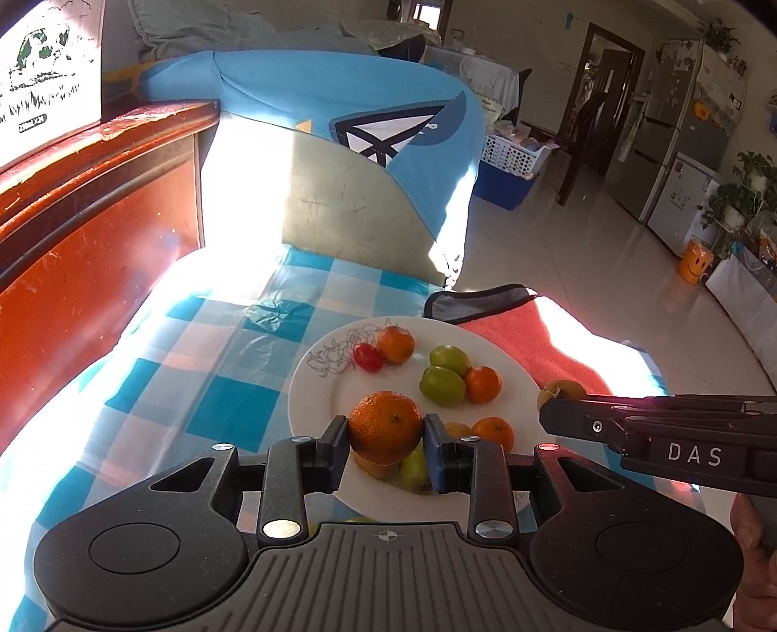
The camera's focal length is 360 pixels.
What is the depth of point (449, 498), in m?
0.211
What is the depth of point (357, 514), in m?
0.203
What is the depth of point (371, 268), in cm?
40.8
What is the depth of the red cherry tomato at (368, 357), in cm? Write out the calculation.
Real size ≈ 2.7 cm
Edge pixels: (354, 348), (382, 367)
Apparent size = √((382 − 354)² + (367 − 348)²) = 34 px
Distance = focal length × real size ÷ apparent size = 360 × 2.7 ÷ 34 = 28.6 cm
